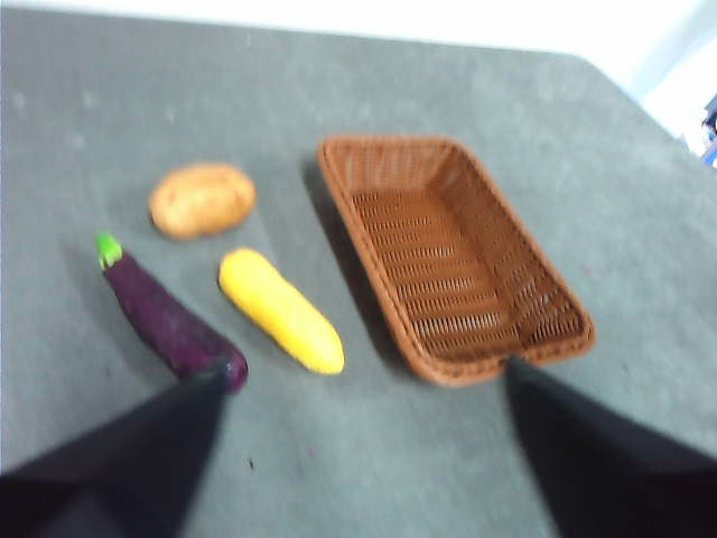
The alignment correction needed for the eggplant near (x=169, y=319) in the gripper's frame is 14.3 cm left and 9.2 cm down.
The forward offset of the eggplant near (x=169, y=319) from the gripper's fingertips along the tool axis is 21.9 cm.
